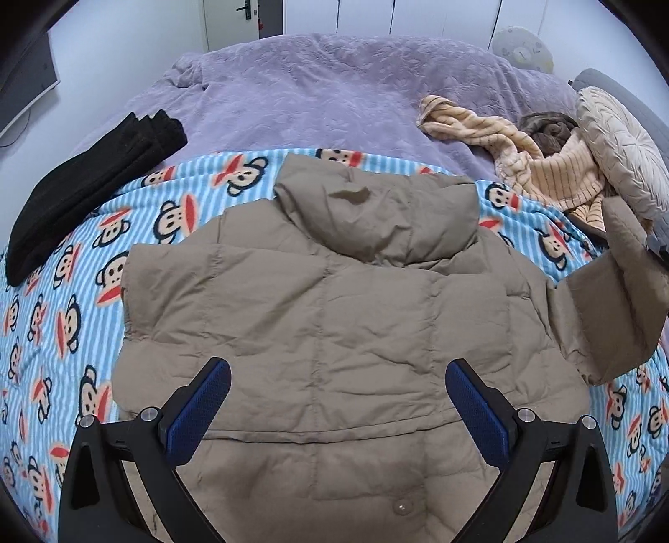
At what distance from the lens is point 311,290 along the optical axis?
0.706 ft

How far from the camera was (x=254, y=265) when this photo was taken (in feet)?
0.718

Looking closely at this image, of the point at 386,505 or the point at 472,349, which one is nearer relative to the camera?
the point at 386,505

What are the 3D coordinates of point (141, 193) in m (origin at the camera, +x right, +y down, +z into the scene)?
(-0.301, -0.143, 0.296)

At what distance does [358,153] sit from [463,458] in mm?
399

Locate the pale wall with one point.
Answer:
[109, 54]

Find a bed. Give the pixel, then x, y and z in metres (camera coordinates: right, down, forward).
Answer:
(334,96), at (-0.005, -0.435, 0.477)

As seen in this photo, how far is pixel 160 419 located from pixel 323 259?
200 millimetres

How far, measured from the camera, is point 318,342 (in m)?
0.194

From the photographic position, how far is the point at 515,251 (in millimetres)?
288

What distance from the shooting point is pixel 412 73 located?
0.488m

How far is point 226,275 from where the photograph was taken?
0.699ft

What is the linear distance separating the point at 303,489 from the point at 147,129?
601 mm

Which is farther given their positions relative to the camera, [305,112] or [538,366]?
[305,112]

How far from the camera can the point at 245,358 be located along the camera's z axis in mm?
187

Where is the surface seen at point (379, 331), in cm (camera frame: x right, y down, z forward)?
(3.4, 3.7, 20.6)

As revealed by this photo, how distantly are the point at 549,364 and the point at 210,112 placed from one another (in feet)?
2.498

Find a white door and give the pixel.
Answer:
(234, 21)

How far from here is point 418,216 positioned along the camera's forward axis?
10.35 inches

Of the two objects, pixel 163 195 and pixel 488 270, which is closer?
pixel 488 270

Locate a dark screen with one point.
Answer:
(29, 79)
